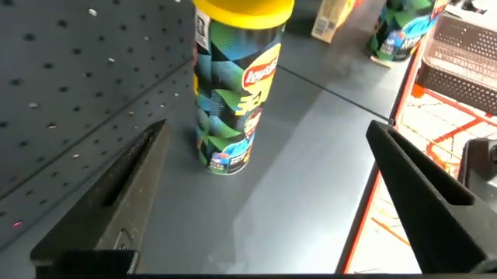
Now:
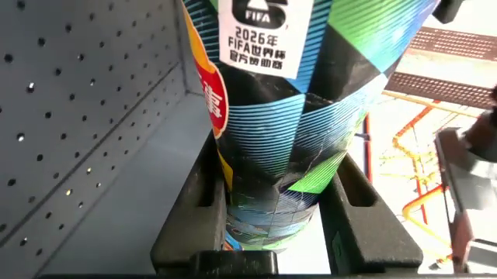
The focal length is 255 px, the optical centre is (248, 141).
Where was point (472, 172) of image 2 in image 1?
[490, 182]
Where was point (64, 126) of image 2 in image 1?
[155, 51]
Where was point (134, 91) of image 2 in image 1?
hidden
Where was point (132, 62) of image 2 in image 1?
hidden
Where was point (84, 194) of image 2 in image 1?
[154, 108]
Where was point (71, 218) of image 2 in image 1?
[142, 123]
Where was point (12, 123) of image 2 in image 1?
[127, 39]
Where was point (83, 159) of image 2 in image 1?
[159, 80]
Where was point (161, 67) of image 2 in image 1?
hidden
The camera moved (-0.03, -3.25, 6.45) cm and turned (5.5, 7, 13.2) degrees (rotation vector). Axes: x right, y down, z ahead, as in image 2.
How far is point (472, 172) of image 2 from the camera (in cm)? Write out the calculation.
Match in image 1: (490, 182)
Lens distortion: small
Corrected for the turn = (490, 182) rotated by (-5.5, -7, -13.2) degrees = (444, 154)
Parallax in x = 444 - 472 = -28 px
Pixels from centre = 444 - 248 = 196 px
Depth = (focal length * move right - pixels from centre * move ahead) / parallax = (255 * (-0.03) - 196 * 6.45) / (-28) = (-7.65 - 1264.2) / (-28) = -1271.85 / (-28) = 45.4 cm
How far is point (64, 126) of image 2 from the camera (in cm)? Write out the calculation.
Match in image 1: (155, 51)
Lens distortion: small
Corrected for the turn = (155, 51) rotated by (-5.5, -7, -13.2) degrees = (105, 101)
Parallax in x = 105 - 64 = 41 px
Pixels from centre = 105 - 248 = -143 px
Depth = (focal length * move right - pixels from centre * move ahead) / parallax = (255 * (-0.03) - (-143) * 6.45) / 41 = (-7.65 - (-922.35)) / 41 = 914.7 / 41 = 22.3 cm
